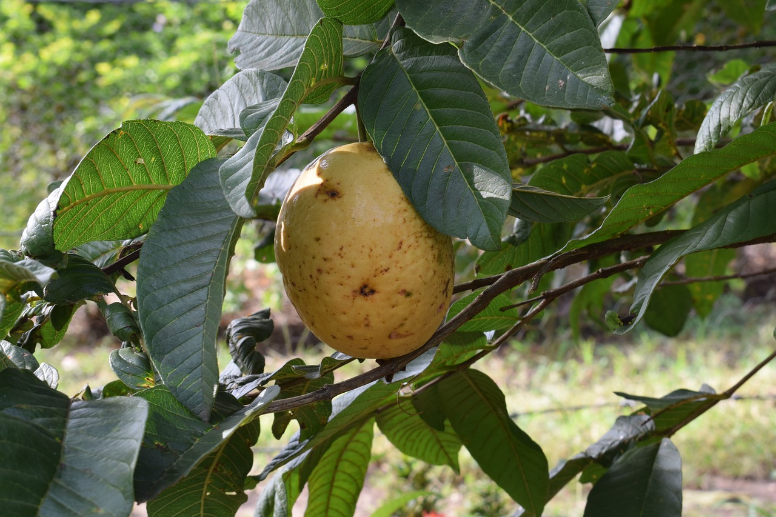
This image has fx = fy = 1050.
Operator: From the camera, how far is the dark green leaf @ (186, 285)? Round it.
Robot: Looks like 16 inches.
Operator: Guess how far the guava fruit @ (362, 256) is from the lens. Round it.
Robot: About 17 inches from the camera.
Operator: Camera-to-surface at (211, 239) range? Round it.
Robot: The camera is 17 inches from the surface at (211, 239).
Operator: Is the surface at (177, 211) less than 7.2 inches from the camera? (yes/no)
Robot: no
Operator: I'd like the distance from the camera to the surface at (408, 159). Round it.
Robot: About 17 inches.
Operator: Need depth of the surface at (313, 246) from the camera. Round it.
Robot: It's roughly 17 inches from the lens.
